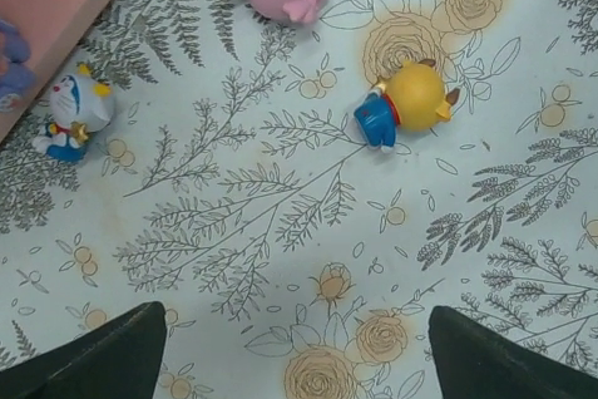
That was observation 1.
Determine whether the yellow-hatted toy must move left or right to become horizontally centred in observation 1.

Left

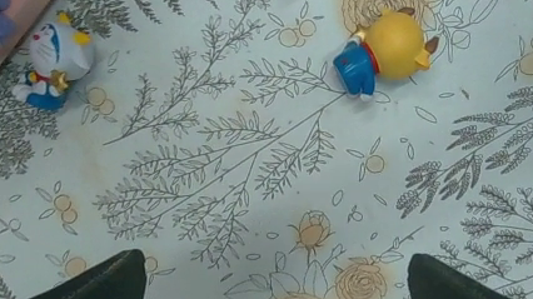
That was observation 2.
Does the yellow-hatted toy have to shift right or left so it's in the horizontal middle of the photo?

Left

